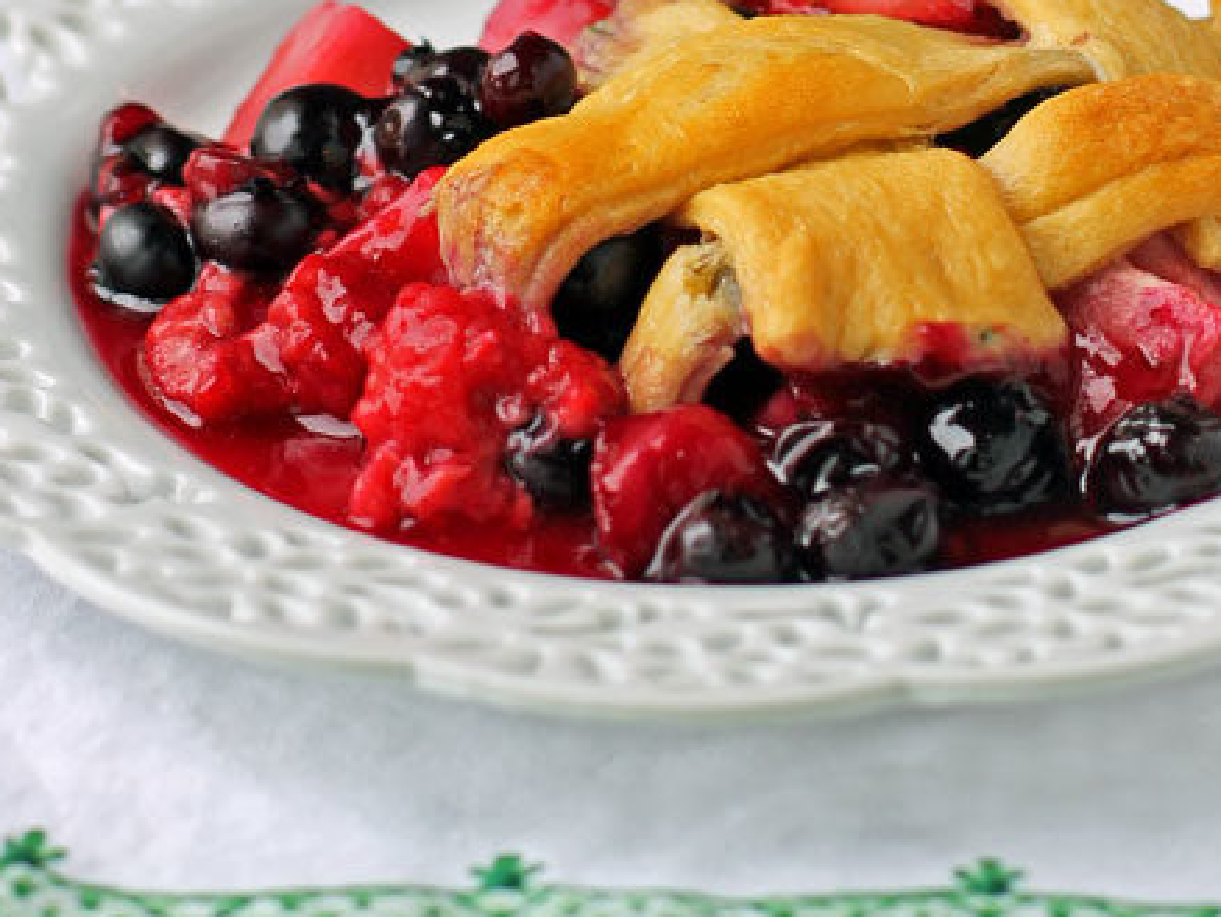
What width must the gripper clear to close on the raspberry at (466,408) (inches)? Just the number.
Answer: 0.9
How far back from the lens is the raspberry at (466,408) (inches)? Just the number.
Answer: 17.8
